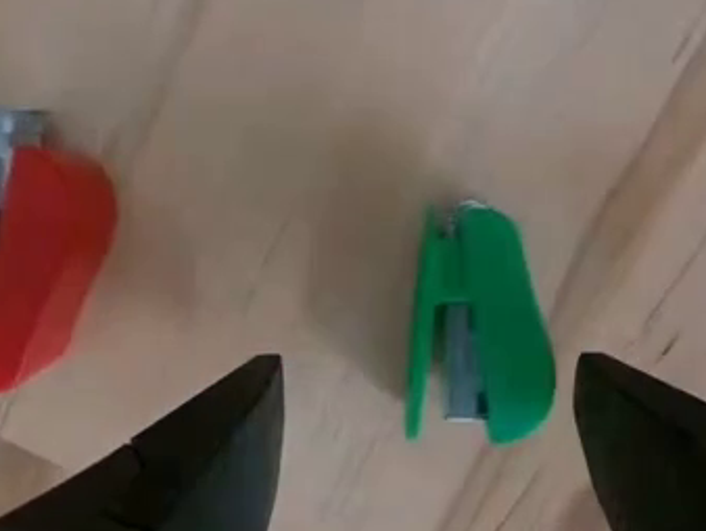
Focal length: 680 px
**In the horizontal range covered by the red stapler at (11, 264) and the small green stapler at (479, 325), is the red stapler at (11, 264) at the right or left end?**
Left

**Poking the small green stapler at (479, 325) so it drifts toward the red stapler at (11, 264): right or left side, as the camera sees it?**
Right

